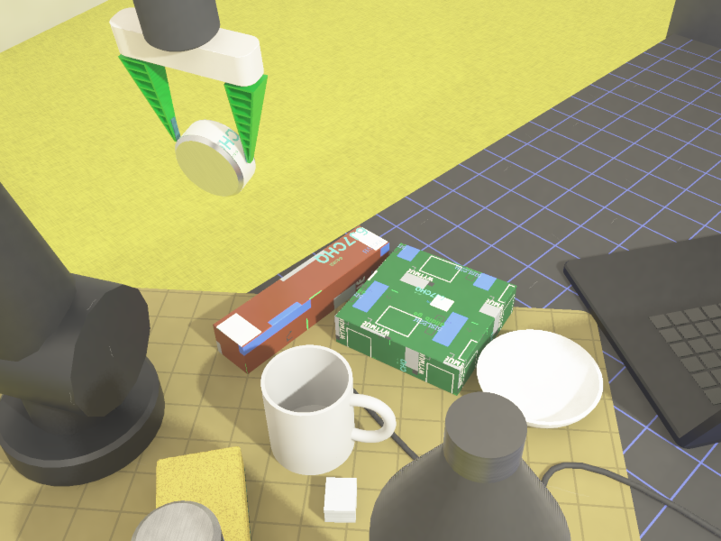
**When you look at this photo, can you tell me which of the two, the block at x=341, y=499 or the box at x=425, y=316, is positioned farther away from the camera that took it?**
box

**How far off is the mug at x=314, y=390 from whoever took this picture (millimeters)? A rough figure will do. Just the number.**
654

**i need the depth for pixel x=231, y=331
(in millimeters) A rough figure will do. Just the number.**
690

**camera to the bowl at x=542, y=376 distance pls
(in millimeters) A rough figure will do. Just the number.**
687

